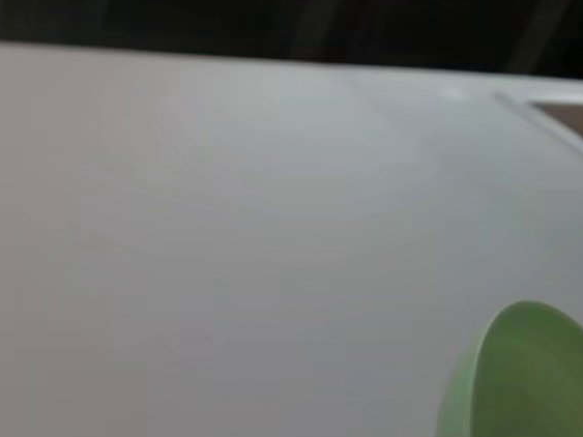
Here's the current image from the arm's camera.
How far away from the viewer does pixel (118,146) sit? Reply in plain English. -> Pixel (118,146) has a depth from the camera of 56.9 cm.
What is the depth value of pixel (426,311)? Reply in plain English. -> From the lens, pixel (426,311) is about 50.0 cm away.
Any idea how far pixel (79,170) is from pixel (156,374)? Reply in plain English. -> As the crow flies, pixel (79,170) to pixel (156,374) is 21.8 cm.
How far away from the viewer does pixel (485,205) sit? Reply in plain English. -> From the viewpoint of this photo, pixel (485,205) is 66.5 cm away.
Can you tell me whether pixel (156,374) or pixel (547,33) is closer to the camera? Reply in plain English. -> When pixel (156,374) and pixel (547,33) are compared by distance to the camera, the closer is pixel (156,374).
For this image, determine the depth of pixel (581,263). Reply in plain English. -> Measured from the camera, pixel (581,263) is 62.3 cm away.
